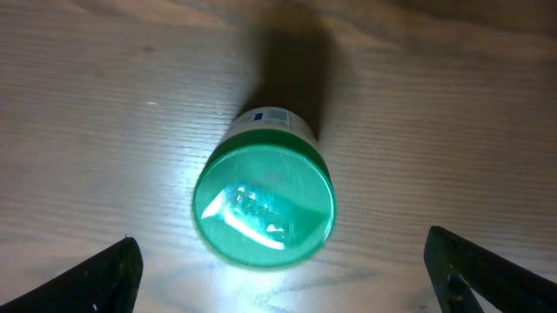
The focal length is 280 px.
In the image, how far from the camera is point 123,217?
22.7cm

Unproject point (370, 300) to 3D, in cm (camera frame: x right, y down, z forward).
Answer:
(8.6, 13.2, 25.4)

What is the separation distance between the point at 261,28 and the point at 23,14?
0.491ft

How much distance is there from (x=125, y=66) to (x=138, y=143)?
0.175 ft

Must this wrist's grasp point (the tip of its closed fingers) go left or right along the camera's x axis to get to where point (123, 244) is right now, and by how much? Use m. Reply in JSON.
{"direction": "left", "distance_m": 0.047}

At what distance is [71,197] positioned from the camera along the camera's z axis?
0.726ft

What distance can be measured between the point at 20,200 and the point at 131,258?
0.670ft

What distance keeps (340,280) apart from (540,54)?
22.0 cm

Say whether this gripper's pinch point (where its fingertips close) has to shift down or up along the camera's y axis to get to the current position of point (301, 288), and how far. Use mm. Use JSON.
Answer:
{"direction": "down", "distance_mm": 84}

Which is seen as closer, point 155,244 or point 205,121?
point 205,121

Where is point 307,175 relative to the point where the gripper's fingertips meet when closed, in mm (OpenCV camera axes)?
(14, -26, 27)

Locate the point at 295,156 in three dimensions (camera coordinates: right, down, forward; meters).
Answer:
(0.008, 0.001, 0.120)

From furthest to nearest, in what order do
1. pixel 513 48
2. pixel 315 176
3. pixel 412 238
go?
pixel 412 238 > pixel 513 48 > pixel 315 176

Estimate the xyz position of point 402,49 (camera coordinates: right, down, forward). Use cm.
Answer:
(8.2, -6.8, 18.1)

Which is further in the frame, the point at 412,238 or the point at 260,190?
the point at 412,238

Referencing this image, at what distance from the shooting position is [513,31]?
0.581 feet

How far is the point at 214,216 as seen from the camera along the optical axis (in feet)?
0.420

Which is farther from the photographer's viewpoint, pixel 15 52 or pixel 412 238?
pixel 412 238

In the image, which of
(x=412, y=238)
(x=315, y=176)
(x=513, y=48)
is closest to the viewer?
(x=315, y=176)

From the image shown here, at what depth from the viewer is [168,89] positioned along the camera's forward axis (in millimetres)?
191

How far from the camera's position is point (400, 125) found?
199 millimetres

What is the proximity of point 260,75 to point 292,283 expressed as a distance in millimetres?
179

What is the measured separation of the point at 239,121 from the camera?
0.170m

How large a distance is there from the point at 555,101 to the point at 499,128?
3.8 centimetres

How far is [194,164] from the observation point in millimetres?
210

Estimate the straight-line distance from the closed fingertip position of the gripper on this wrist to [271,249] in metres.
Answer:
0.039

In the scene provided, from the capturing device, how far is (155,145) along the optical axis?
206mm
